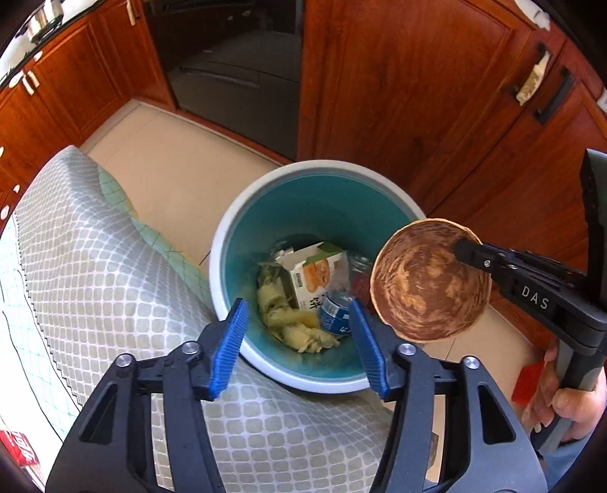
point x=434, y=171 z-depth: 37.7 centimetres
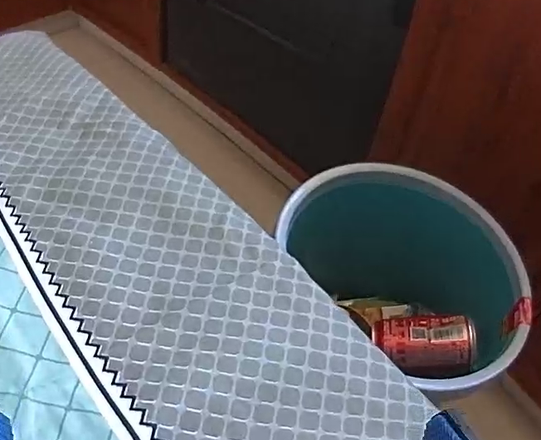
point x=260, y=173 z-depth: 109.7 centimetres
